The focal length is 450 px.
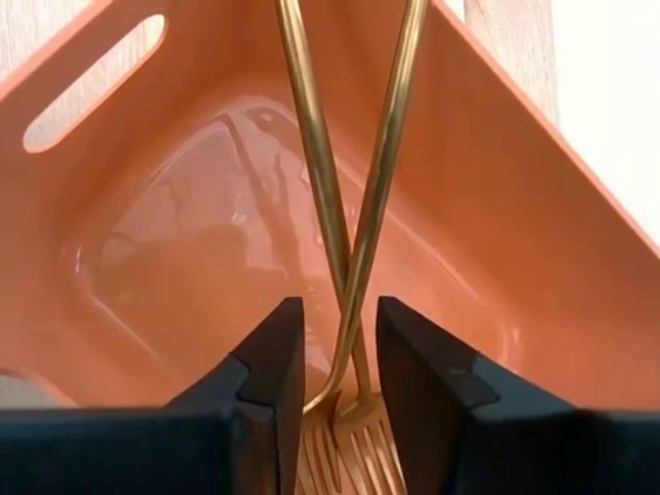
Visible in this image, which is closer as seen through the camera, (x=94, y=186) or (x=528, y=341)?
(x=94, y=186)

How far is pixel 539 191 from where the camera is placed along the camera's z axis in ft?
0.464

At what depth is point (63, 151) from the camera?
118mm

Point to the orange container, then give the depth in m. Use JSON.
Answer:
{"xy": [124, 275], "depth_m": 0.166}

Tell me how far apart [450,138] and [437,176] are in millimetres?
22

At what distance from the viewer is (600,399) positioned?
0.168 metres

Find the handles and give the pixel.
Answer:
[392,124]

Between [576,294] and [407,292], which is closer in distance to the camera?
[576,294]

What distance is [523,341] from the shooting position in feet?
0.653

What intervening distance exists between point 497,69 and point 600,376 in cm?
11.9

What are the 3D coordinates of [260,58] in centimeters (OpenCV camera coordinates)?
(-2.6, -7.2, 16.8)

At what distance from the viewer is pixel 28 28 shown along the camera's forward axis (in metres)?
0.161

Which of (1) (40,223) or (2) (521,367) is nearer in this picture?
(1) (40,223)

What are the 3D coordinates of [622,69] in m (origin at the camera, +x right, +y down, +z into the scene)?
(0.144, -0.088, 0.230)

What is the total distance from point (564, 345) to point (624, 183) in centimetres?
10.0

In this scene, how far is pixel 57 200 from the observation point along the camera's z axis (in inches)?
5.32

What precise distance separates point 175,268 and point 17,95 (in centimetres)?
9.0

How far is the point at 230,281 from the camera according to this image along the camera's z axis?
177mm

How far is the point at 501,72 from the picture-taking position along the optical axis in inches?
4.76
